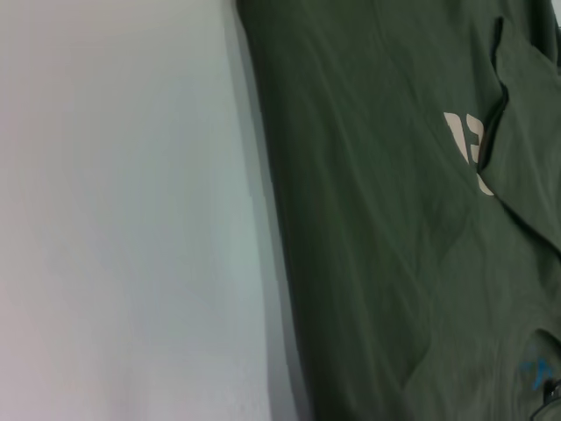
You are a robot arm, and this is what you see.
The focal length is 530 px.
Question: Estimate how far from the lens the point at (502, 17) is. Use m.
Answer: It's roughly 0.454 m from the lens.

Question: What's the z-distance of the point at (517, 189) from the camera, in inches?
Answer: About 15.2 in from the camera.

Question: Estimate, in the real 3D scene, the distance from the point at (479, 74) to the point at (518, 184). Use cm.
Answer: I get 8.4 cm.

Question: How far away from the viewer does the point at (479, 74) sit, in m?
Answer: The camera is 0.385 m from the point at (479, 74).

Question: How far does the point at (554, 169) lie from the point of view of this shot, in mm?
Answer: Its depth is about 448 mm.

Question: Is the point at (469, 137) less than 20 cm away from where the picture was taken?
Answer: No

